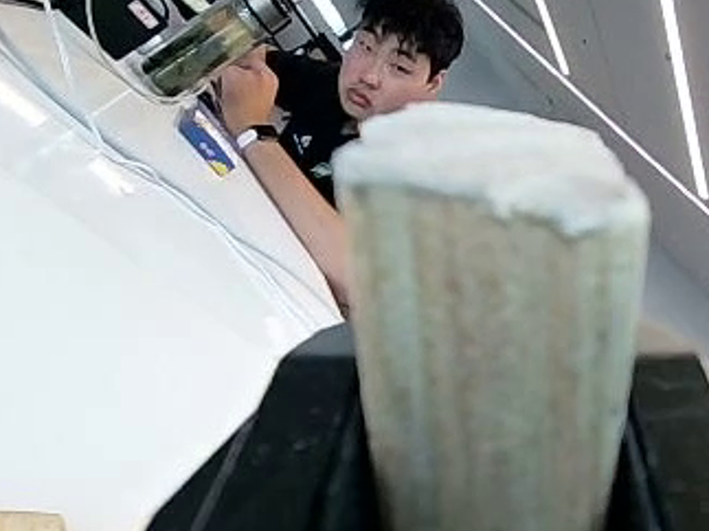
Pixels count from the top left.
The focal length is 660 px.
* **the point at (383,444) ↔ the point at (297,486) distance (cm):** 0.9
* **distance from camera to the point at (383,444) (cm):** 6.4
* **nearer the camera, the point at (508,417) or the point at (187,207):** point at (508,417)
